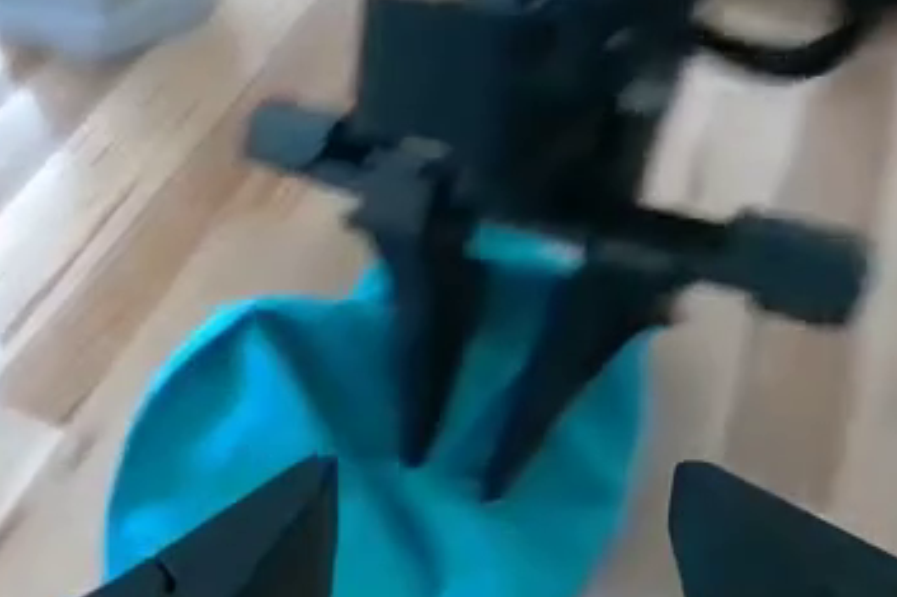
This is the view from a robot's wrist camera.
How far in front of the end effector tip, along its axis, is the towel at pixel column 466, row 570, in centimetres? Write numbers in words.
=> Twelve centimetres
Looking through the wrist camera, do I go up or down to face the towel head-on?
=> Down
